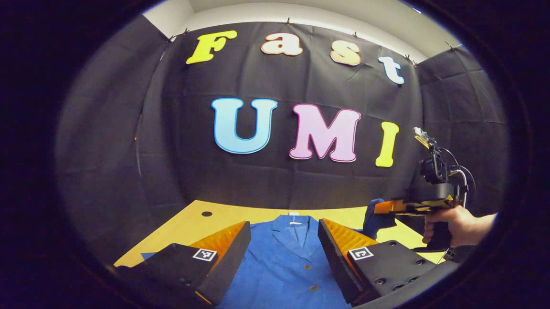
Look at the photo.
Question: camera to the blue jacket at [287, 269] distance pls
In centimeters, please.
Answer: approximately 30.8 centimeters

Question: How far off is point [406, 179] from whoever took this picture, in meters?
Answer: approximately 0.738 meters

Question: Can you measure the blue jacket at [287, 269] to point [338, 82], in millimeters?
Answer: approximately 946 millimeters

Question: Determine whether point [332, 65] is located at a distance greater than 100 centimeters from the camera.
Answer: no

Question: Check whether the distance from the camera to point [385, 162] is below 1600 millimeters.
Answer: yes

